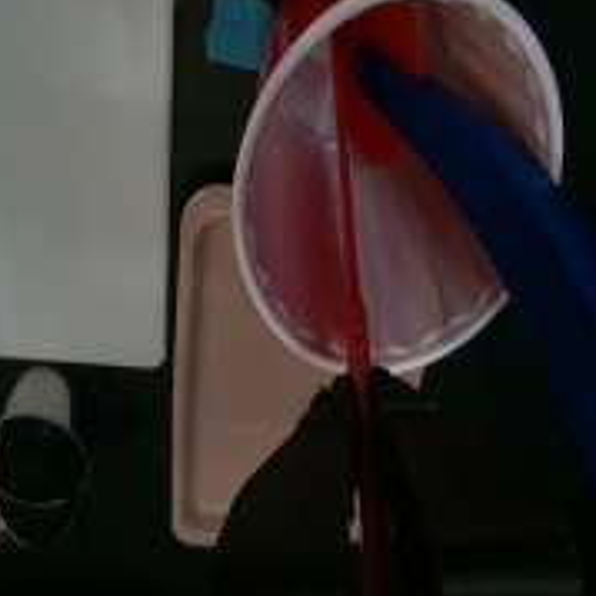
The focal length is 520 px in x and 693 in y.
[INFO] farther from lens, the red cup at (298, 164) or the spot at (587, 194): the spot at (587, 194)
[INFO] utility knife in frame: N
